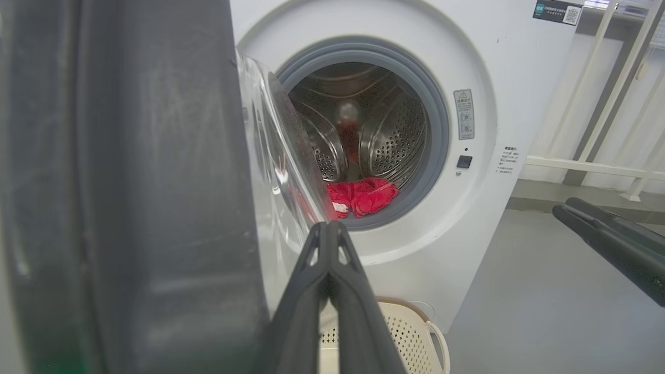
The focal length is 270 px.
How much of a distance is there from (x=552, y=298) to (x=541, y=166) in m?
1.014

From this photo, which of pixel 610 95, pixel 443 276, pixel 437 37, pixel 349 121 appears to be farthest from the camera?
pixel 610 95

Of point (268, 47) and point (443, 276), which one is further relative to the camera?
point (443, 276)

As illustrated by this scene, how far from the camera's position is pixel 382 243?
0.569 metres

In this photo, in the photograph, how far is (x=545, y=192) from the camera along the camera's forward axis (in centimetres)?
145.1

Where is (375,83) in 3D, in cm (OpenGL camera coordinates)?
(11.8, 28.3, -76.1)

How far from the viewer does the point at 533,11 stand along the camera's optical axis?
1.231 feet

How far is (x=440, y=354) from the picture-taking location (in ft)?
1.817

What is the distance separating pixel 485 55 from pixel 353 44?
0.634 feet

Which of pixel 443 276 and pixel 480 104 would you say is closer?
pixel 480 104

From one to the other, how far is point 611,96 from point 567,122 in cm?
21.8

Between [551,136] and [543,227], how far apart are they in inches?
21.07

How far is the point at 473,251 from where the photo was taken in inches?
21.43

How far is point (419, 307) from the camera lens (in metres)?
0.620

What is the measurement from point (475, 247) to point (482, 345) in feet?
1.093

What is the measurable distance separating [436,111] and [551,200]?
1337mm

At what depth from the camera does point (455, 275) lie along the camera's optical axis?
574mm

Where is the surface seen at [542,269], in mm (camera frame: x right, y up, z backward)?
(781, -306, -970)

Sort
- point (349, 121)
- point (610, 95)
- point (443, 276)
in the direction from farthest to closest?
point (610, 95) > point (349, 121) > point (443, 276)

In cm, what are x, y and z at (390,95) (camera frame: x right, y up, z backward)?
(16.4, 25.8, -78.2)

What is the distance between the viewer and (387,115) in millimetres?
809

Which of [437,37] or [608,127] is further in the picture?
[608,127]

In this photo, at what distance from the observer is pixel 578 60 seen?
1.302m
